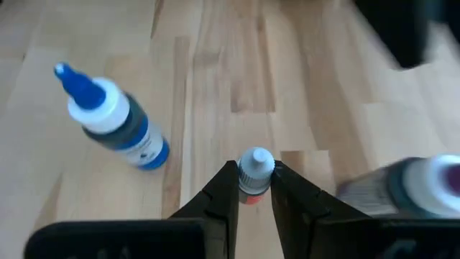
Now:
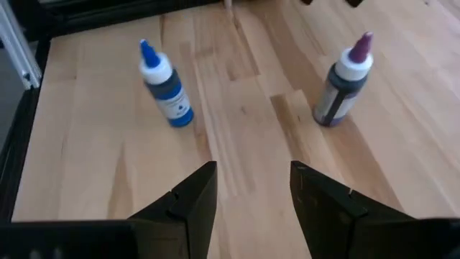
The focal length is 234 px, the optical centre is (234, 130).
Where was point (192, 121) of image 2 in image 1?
[166, 163]
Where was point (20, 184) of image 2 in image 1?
out of view
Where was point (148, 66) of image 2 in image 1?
[82, 108]
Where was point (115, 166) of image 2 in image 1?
[43, 210]
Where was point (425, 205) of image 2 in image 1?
out of view
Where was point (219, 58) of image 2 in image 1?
[224, 73]
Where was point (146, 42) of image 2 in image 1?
[69, 75]
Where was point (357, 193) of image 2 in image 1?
on the gripper
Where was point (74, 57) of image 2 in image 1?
[32, 26]
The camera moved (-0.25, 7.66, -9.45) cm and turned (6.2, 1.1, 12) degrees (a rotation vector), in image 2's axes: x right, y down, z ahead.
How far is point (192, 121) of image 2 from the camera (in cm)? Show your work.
Match in image 1: (166, 163)
Lens distortion: small
With the camera's turn undone = (166, 163) rotated by (-6.2, -1.1, -12) degrees = (171, 204)
Parallax in y = 204 - 121 = 83 px
Pixels from centre = 204 - 130 = 74 px
Depth = (focal length × move down - pixels from centre × move ahead) / parallax = (234 × 7.66 - 74 × (-9.45)) / 83 = (1792.44 - (-699.3)) / 83 = 2491.74 / 83 = 30.0 cm
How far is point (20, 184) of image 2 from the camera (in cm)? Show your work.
Match in image 1: out of view, so can't triangulate
Estimated depth ≈ 27.1 cm
